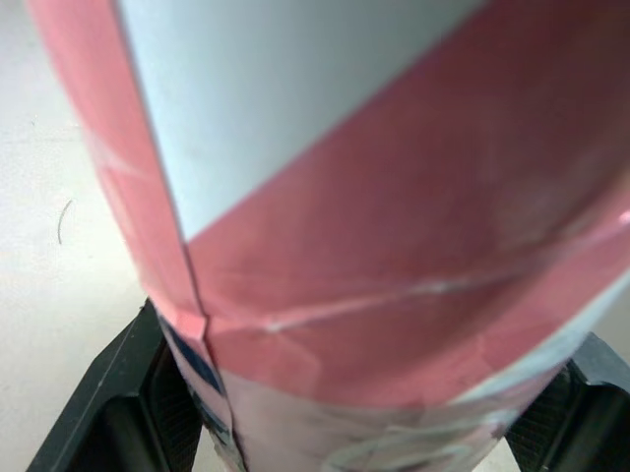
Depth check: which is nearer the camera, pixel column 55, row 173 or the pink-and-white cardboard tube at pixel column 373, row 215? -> the pink-and-white cardboard tube at pixel column 373, row 215
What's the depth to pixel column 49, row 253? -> roughly 116 millimeters
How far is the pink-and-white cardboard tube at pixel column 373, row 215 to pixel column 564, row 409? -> roughly 50 millimeters
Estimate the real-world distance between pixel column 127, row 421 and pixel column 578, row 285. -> roughly 75 millimeters
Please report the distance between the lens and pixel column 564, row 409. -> roughly 63 millimeters
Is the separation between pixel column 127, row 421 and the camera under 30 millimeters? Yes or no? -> no
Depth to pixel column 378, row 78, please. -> roughly 40 millimeters
